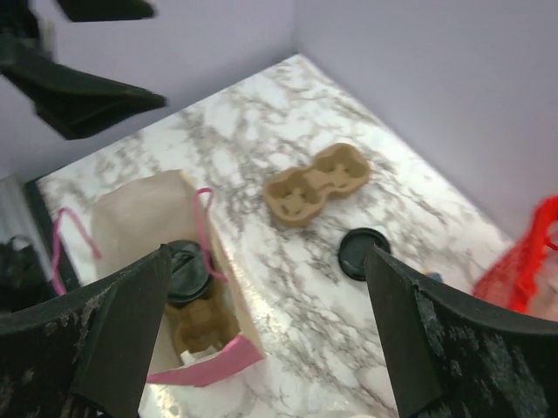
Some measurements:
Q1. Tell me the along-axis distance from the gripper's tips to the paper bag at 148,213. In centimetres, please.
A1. 20.7 cm

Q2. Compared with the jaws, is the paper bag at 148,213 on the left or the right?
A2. Left

